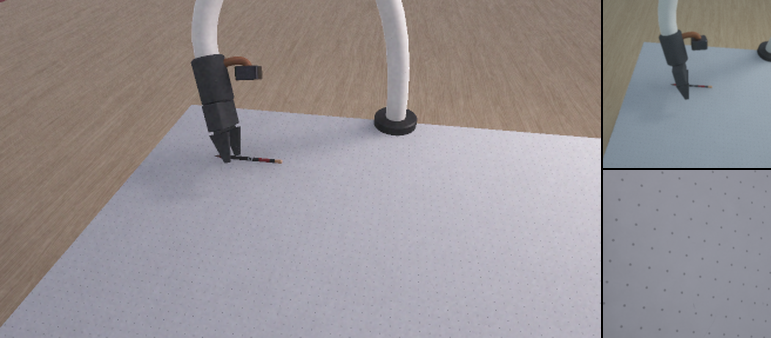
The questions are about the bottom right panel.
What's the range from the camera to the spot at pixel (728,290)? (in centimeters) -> 19.6 cm
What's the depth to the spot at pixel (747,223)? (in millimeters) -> 208 mm
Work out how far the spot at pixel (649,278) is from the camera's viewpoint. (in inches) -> 6.7 in
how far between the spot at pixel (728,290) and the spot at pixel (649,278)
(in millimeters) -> 58 mm
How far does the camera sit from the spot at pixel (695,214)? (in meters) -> 0.188 m
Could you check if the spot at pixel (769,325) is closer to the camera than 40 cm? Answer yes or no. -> yes
